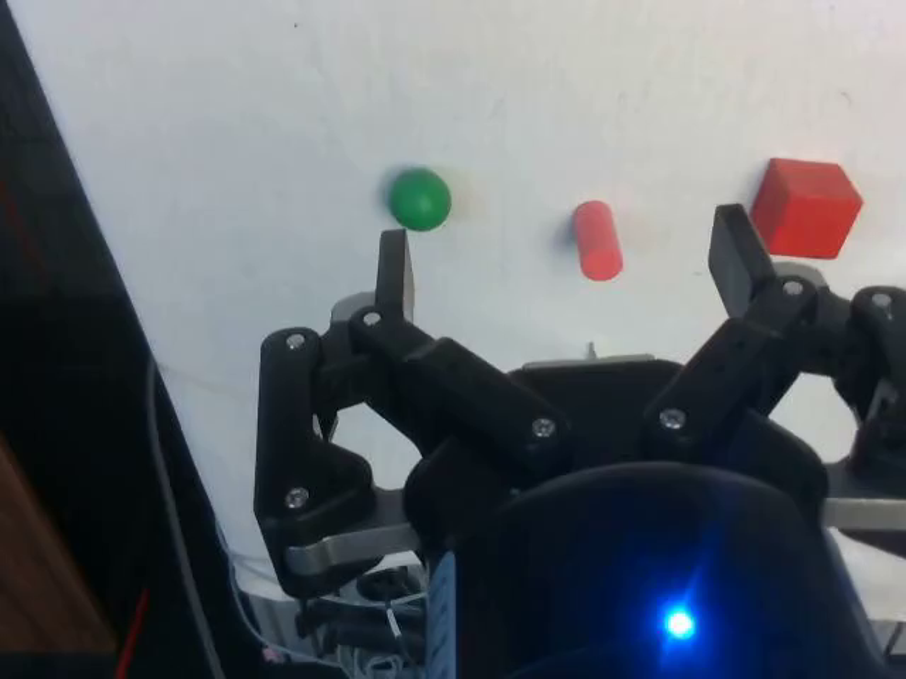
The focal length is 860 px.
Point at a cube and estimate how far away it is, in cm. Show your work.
Pixel: (807, 205)
Opposite edges: (753, 203), (857, 214)
Size in pixels = √((857 − 753)² + (214 − 203)²) = 105 px
Actual size ≈ 7.0 cm
Distance from the camera = focal length × actual size / size in pixels = 860 × 7.0 / 105 = 57.3 cm
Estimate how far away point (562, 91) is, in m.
0.567
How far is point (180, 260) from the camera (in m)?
0.670
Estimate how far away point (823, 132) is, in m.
0.584
